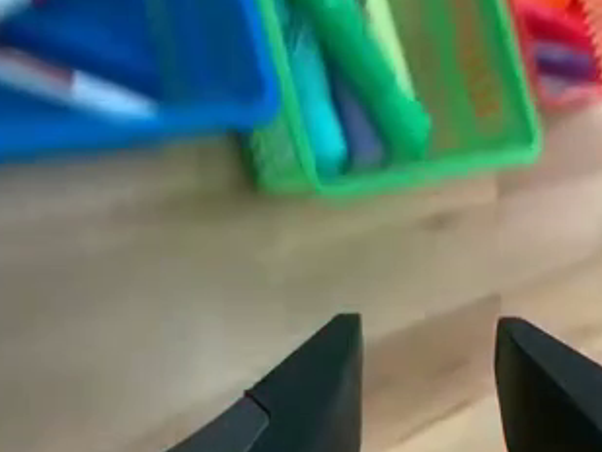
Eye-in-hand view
Operator: What's the camera depth reading for the point at [221, 67]? Answer in cm. A rough figure will do.
Robot: roughly 20 cm
Operator: Guess how far the point at [396, 269] is from the lens. Answer in cm. A rough figure will do.
Robot: roughly 27 cm
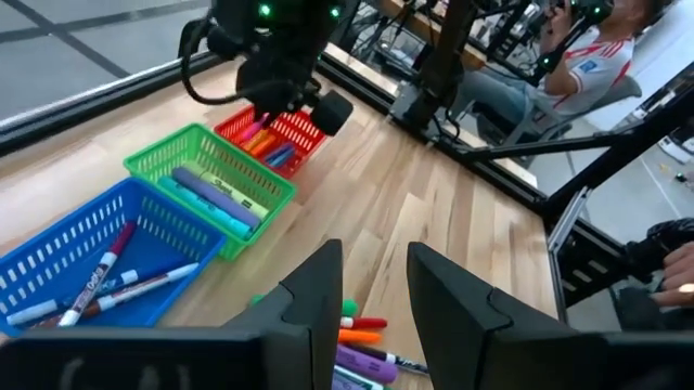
Operator: What's the camera depth reading for the point at [205, 320]? Answer in cm. A rough figure will do.
Robot: roughly 34 cm
Operator: Guess how far the point at [671, 34] is from the lens. Answer in cm. A rough figure will do.
Robot: roughly 341 cm
